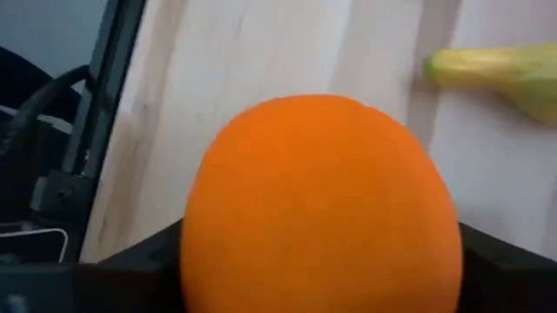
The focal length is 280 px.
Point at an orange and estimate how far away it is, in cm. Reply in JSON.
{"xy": [319, 231], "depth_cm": 6.3}
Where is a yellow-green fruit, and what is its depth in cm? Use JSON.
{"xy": [515, 72], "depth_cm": 11.0}
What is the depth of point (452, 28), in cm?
13.1
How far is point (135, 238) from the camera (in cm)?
14.4
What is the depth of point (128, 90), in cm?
16.0
